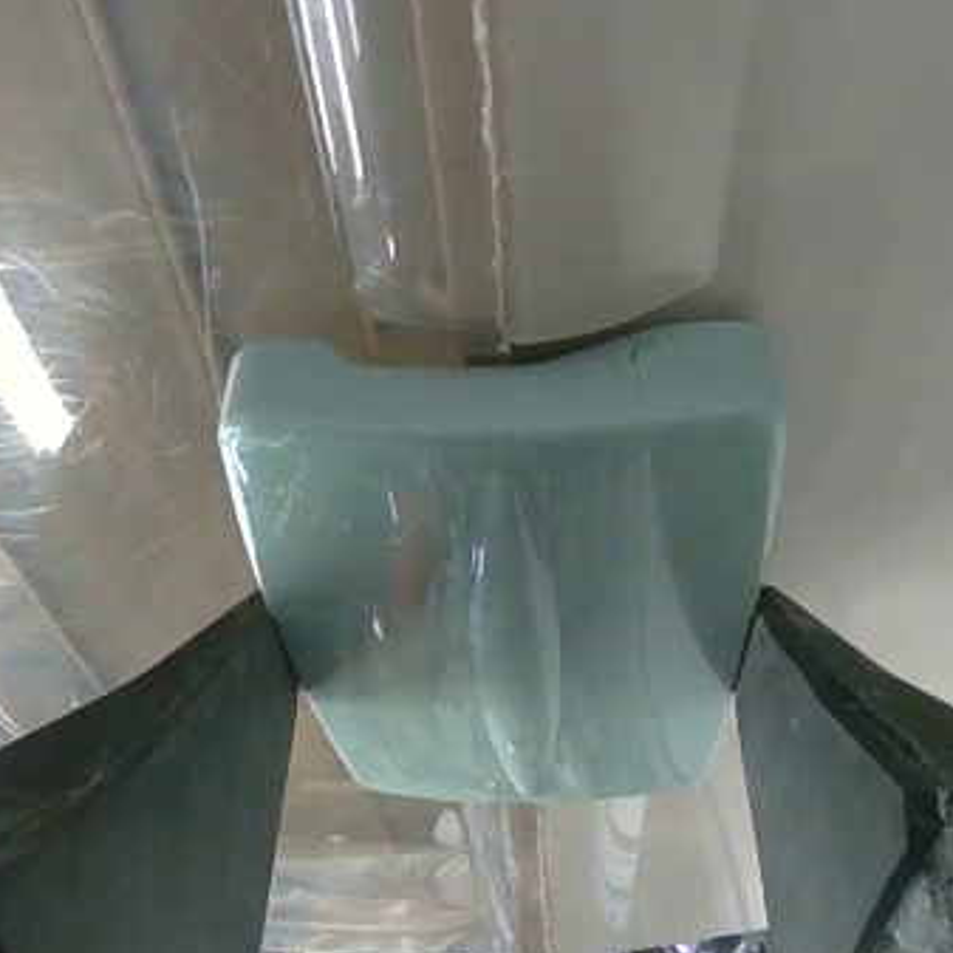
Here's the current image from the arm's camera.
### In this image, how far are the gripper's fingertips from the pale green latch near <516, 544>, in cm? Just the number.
3.3

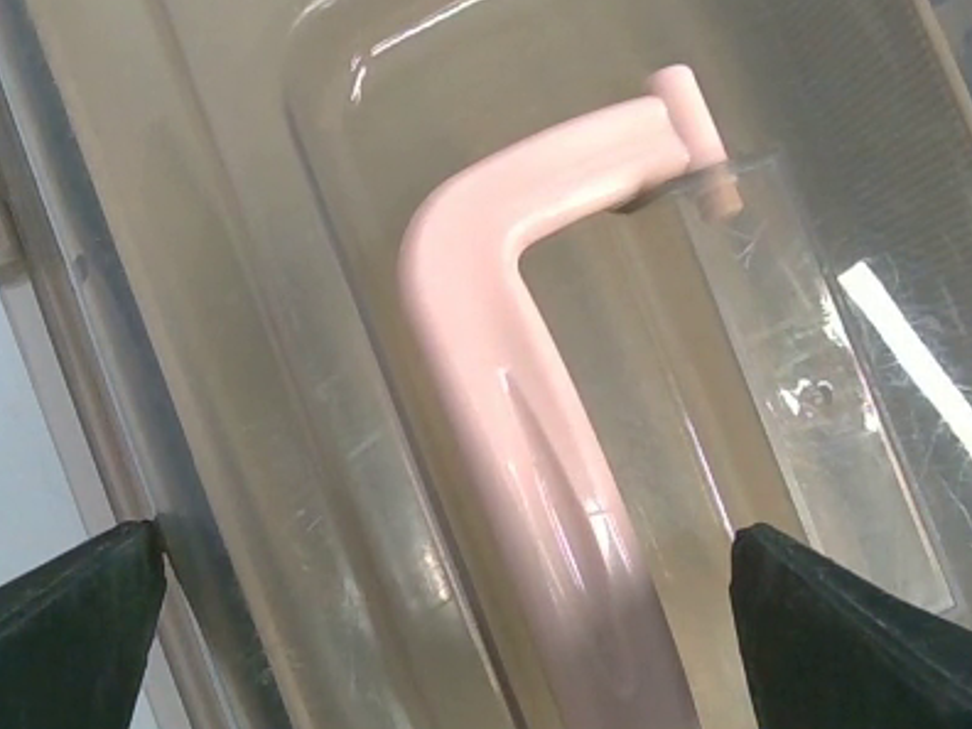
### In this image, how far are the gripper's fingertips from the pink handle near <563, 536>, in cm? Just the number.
2.7

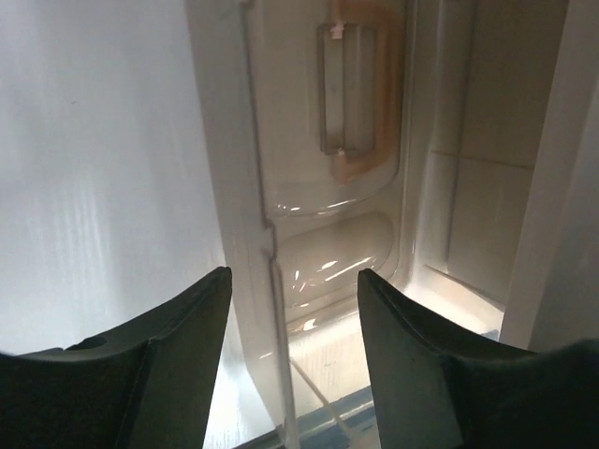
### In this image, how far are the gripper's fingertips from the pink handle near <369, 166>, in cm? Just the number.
16.2

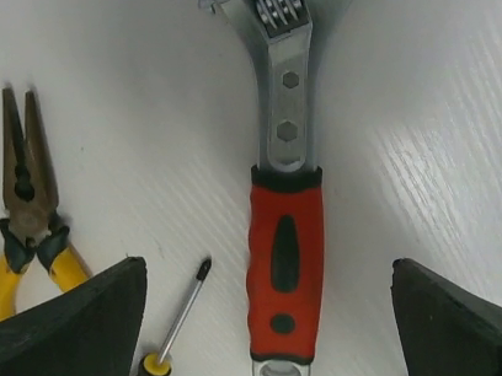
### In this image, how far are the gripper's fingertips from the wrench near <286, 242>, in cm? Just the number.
6.0

